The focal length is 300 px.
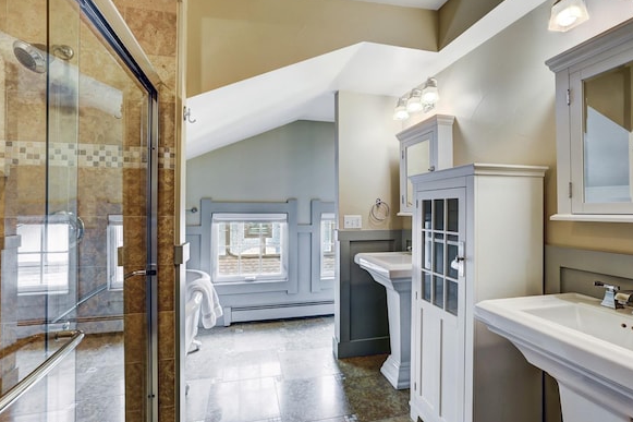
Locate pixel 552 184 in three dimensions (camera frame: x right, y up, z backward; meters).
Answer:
(1.14, 0.12, -1.47)

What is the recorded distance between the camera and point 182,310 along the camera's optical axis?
1.58 meters

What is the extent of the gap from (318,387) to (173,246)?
4.82 ft

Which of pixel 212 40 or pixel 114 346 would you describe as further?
pixel 212 40

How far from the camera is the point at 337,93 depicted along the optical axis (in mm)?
2701

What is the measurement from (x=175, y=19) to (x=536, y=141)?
6.29 ft

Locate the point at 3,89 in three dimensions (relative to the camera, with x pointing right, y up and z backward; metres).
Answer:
(-1.28, 0.49, -1.25)

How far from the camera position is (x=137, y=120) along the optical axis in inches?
57.8

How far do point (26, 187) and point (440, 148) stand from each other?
232 cm

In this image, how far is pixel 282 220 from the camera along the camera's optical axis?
3658 millimetres

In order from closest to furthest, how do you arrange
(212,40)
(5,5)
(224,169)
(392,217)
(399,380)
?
(5,5) → (212,40) → (399,380) → (392,217) → (224,169)

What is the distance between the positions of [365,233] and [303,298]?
1.40 meters

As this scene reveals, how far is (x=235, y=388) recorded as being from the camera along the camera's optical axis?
2.17m

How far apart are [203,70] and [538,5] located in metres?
1.79

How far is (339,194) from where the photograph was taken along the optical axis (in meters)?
2.65

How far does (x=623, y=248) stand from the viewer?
3.93ft

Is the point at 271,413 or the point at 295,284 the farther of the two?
the point at 295,284

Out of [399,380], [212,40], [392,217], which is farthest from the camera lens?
[392,217]

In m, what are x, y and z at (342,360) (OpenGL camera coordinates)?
(0.22, -1.28, -2.58)

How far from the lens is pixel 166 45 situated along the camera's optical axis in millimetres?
1529

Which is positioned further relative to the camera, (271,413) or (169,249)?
(271,413)

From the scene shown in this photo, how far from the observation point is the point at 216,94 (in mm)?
1856

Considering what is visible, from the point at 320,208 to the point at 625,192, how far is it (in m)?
2.83
